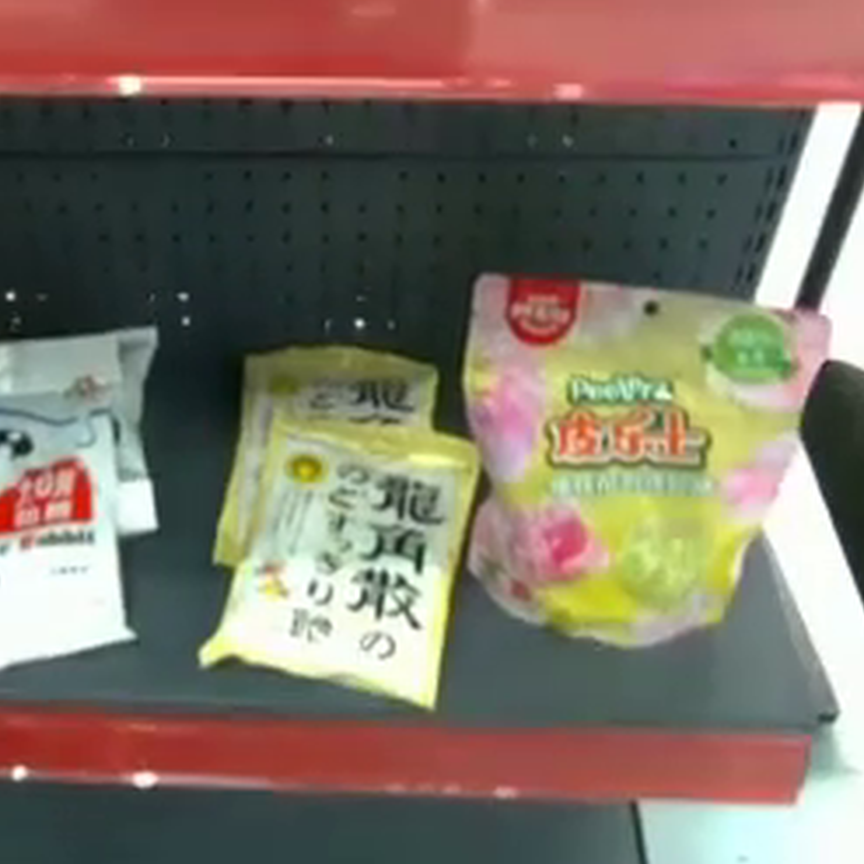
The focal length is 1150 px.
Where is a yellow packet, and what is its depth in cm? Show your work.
Pixel: (337, 599)
Opposite edges: (252, 536), (451, 574)
Span in the image = sqrt((451 - 252)**2 + (574 - 536)**2) = 203 px
Physical span ~ 11.9 cm
Distance from the camera = focal length * physical span / span in the image = 1150 * 11.9 / 203 = 67.4 cm
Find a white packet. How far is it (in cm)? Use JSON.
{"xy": [12, 599], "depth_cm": 65.9}
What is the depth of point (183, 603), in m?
0.68
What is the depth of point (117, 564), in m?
0.68
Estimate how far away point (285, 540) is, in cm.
68.4
